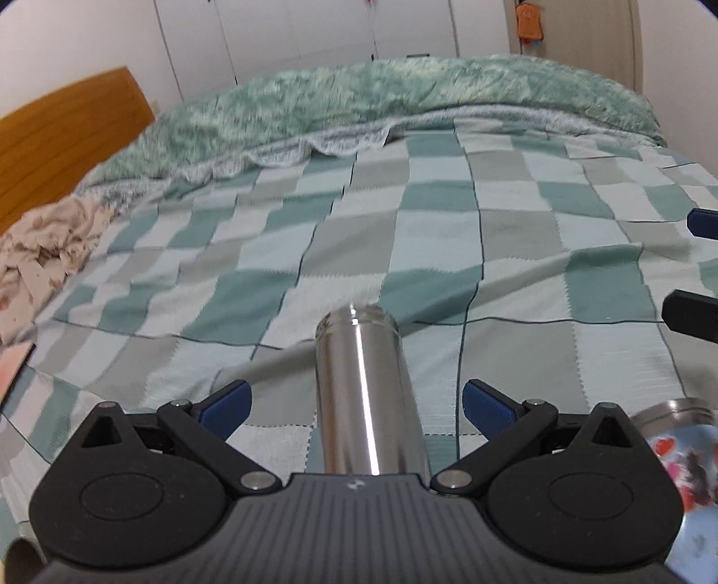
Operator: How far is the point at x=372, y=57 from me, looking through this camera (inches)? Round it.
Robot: 58 inches
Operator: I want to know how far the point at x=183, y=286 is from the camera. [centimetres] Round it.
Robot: 40 centimetres
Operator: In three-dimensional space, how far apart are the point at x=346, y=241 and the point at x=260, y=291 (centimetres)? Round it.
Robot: 12 centimetres
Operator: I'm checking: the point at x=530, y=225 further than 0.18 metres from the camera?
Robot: yep
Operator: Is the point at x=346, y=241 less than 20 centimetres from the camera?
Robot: nope
